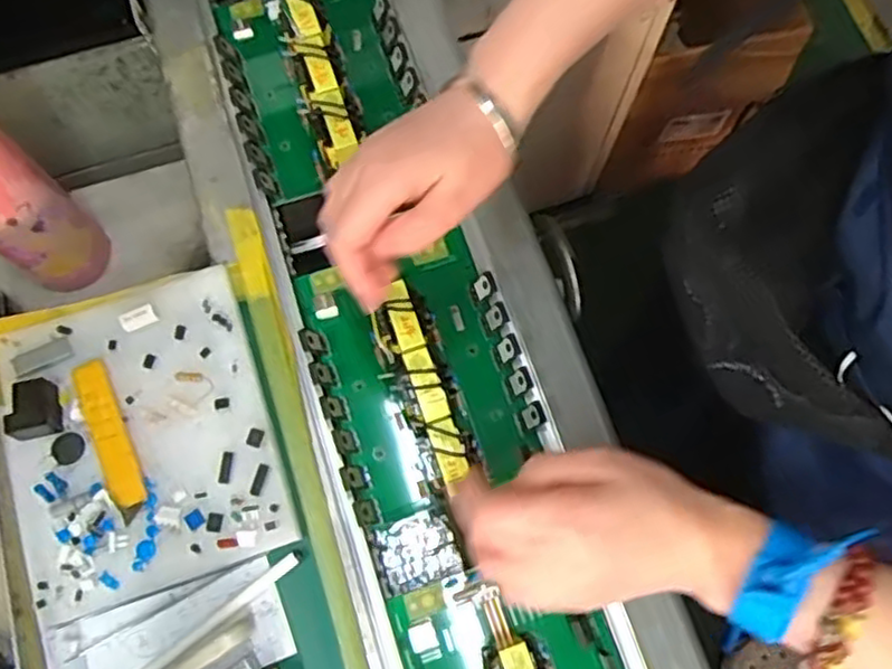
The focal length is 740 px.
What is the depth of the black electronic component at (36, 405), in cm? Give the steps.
Edges: (33, 378), (33, 439)
Real size parallel to the image plane ≈ 3.7 cm
Size in the image = 439 − 378 = 61 px
Depth = focal length × real size / size in the image = 740 × 3.7 / 61 = 44.9 cm
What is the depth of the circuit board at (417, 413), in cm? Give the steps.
Edges: (327, 268), (424, 584)
Real size parallel to the image plane ≈ 21.2 cm
Size in the image = √((424 − 327)² + (584 − 268)²) = 331 px
Depth = focal length × real size / size in the image = 740 × 21.2 / 331 = 47.4 cm
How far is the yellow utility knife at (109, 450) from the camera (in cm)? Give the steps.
Edges: (84, 362), (135, 515)
Real size parallel to the image plane ≈ 9.9 cm
Size in the image = √((135 − 84)² + (515 − 362)²) = 161 px
Depth = focal length × real size / size in the image = 740 × 9.9 / 161 = 45.5 cm
